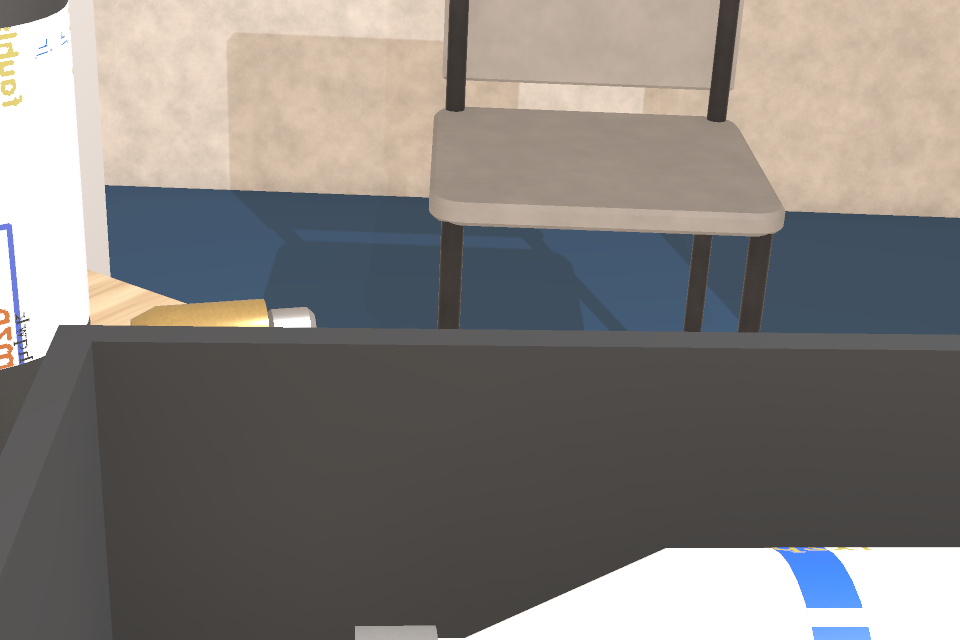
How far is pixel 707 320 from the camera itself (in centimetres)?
264.0

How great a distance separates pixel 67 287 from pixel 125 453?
8.2 cm

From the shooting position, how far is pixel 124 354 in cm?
26.0

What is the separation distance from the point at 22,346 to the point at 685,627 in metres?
0.174

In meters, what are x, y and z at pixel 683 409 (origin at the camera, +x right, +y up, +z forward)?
(0.037, -0.016, 0.272)

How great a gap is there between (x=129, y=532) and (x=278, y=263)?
254.1 centimetres

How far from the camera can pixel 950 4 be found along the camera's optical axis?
3003mm

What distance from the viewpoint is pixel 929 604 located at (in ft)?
0.748

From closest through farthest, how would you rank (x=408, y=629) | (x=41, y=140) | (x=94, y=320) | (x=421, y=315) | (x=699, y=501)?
(x=408, y=629) → (x=699, y=501) → (x=41, y=140) → (x=94, y=320) → (x=421, y=315)

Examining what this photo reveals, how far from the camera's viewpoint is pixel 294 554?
0.279 meters

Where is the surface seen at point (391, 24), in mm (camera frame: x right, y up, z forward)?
(-179, 597, 3008)

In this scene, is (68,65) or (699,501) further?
(68,65)

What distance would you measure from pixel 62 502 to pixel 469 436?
0.243ft

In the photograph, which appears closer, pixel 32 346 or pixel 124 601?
pixel 124 601

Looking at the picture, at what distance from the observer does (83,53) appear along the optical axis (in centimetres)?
126.9

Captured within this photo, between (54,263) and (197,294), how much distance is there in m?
2.350

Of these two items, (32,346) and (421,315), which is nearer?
(32,346)

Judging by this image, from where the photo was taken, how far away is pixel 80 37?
49.67 inches

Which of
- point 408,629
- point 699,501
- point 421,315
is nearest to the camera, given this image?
point 408,629

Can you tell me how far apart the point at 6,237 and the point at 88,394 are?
0.252 feet

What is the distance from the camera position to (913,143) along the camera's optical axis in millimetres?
3123

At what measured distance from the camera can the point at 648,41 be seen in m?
2.114

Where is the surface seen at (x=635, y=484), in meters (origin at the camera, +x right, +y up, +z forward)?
(0.029, -0.031, 0.278)
